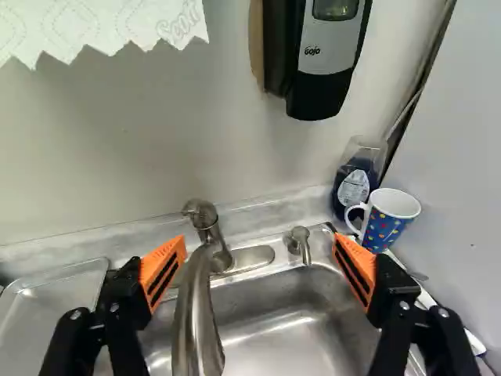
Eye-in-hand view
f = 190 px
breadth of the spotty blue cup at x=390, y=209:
13.6 centimetres.
